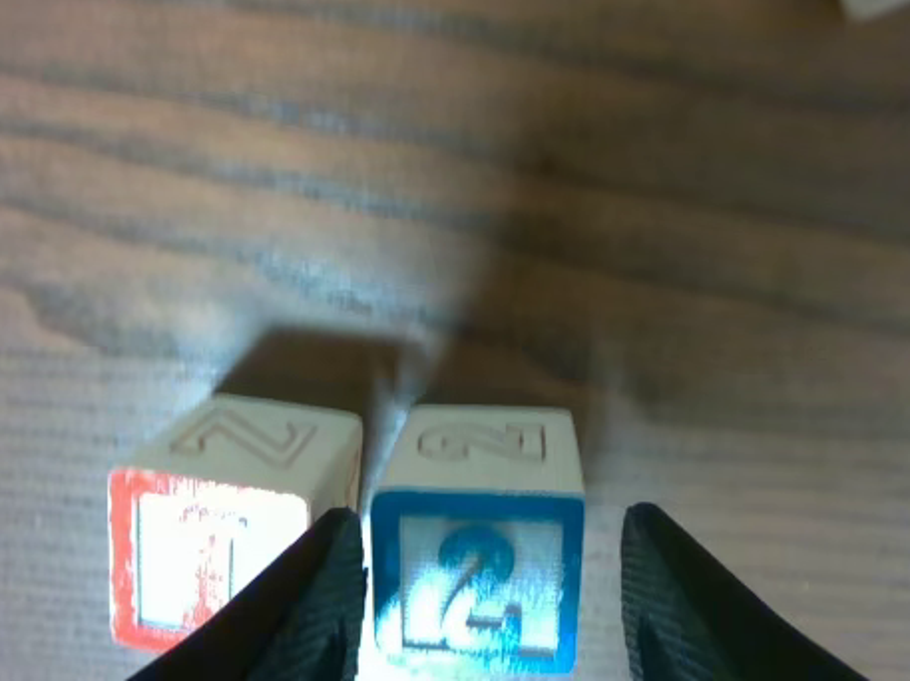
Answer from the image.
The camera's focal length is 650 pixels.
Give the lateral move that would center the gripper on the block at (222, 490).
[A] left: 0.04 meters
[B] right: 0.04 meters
[A] left: 0.04 meters

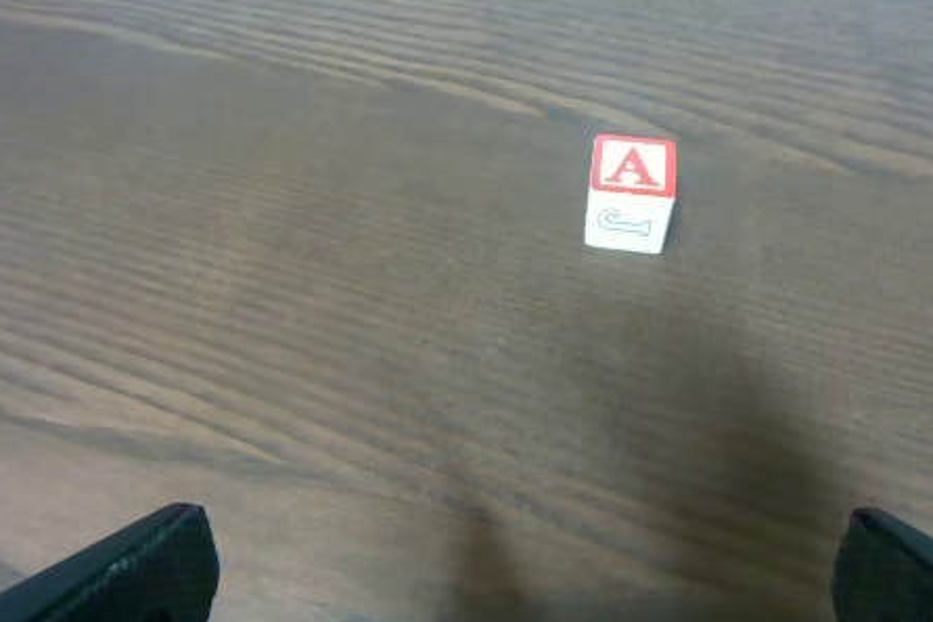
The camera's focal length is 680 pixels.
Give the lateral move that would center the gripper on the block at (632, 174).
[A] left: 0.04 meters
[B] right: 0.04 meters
[B] right: 0.04 meters

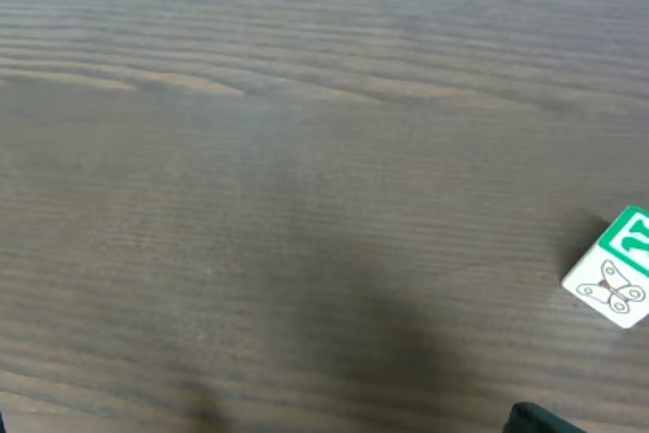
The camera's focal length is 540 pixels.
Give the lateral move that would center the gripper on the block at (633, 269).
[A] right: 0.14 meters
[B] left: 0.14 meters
[A] right: 0.14 meters

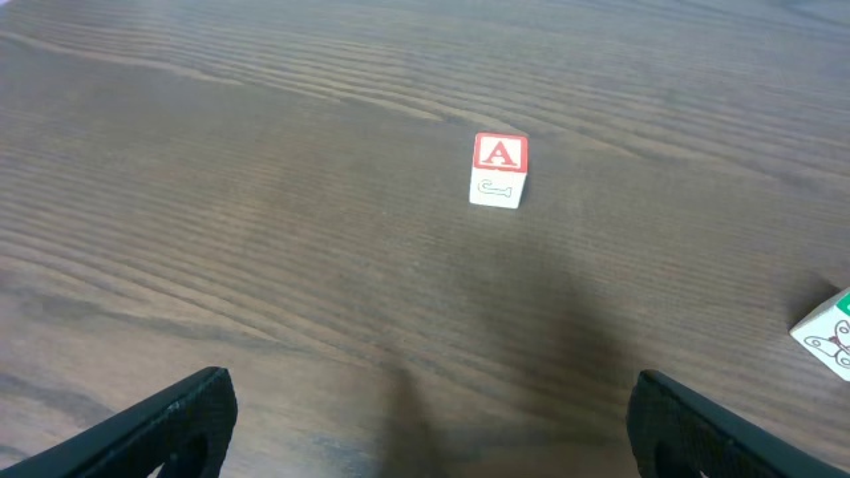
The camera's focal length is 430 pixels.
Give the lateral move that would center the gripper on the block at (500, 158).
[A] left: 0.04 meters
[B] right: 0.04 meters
[B] right: 0.04 meters

